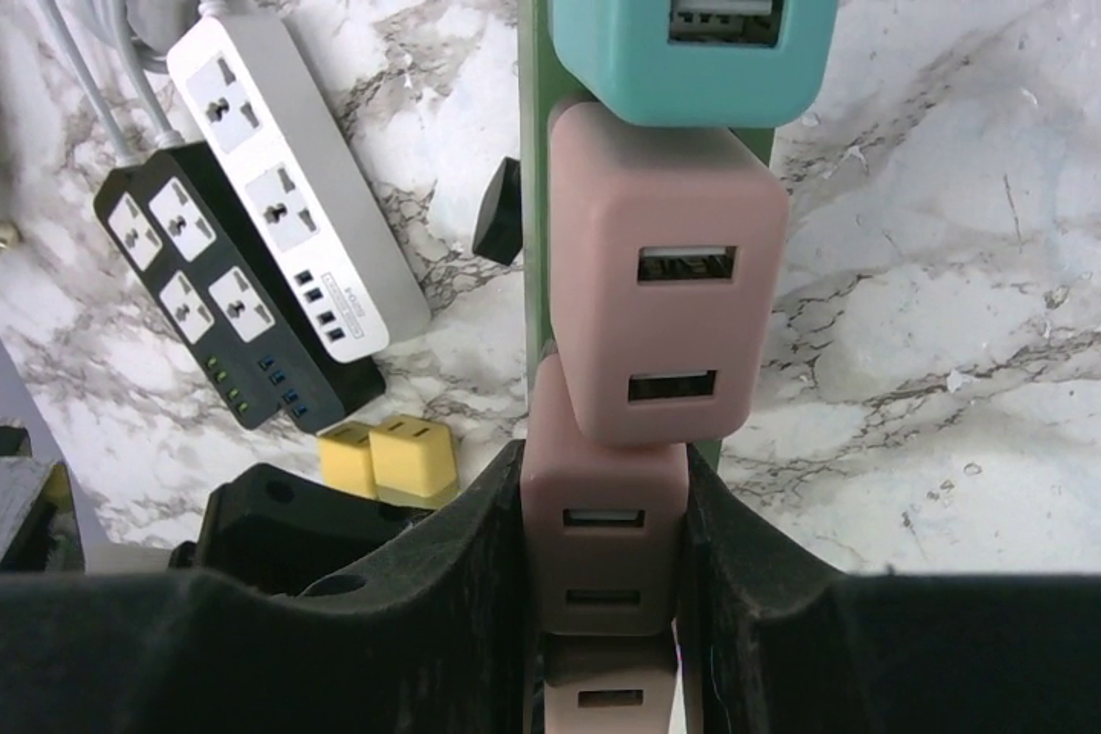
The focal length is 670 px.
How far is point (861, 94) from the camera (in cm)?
22.3
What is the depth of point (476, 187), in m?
0.301
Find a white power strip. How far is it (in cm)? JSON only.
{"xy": [239, 69], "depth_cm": 28.1}
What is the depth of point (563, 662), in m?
0.120
